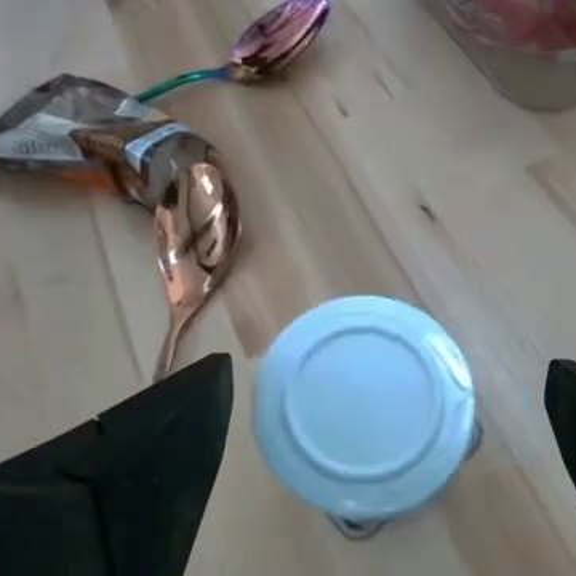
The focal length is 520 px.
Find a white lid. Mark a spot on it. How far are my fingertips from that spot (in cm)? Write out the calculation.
Where the fingertips would meet: pixel (394, 380), depth ≈ 10.9 cm
White lid: pixel (364, 407), depth ≈ 10.7 cm
Ahead = object depth − fingertip depth = 10.7 − 10.9 = -0.2 cm
Right of the fingertips ≈ -0.6 cm
Down from the fingertips ≈ 0.5 cm
Total distance = √(ahead² + right² + down²) = √((-0.2)² + (-0.6)² + 0.5²) = 0.8 cm
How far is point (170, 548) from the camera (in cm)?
7.8
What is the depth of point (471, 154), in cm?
25.5
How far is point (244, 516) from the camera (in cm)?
19.7
